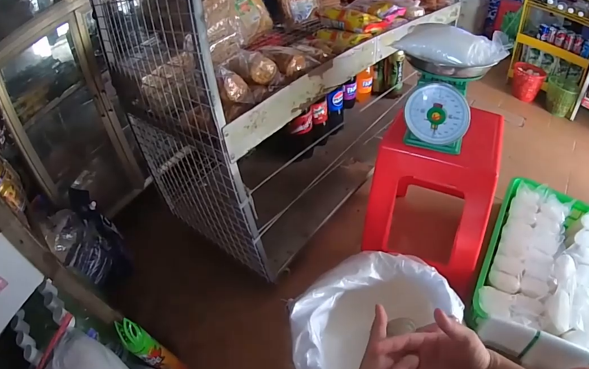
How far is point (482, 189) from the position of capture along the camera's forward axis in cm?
69.5

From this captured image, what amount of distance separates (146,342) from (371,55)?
3.000ft

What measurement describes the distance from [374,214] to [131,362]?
0.762m

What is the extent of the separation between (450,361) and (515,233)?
0.702 m

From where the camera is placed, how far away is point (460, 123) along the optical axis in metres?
0.657

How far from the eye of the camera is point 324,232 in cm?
110.6

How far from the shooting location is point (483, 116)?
77.7 cm

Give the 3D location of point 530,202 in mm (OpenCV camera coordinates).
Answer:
(779, 43, 969)

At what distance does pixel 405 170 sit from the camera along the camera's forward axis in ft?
2.541

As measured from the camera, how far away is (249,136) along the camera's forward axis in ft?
2.168

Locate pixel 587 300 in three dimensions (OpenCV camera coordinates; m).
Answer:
(0.765, 0.301, 0.641)

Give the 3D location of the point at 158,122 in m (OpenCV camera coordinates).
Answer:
(-0.322, -0.147, 0.757)

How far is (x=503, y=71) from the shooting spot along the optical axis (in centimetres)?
190.3

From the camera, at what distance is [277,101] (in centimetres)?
68.4

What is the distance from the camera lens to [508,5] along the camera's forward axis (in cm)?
225.6

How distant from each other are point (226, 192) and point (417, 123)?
43.0cm

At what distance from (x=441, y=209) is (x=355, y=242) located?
32.4 centimetres

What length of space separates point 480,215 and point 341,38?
591 mm
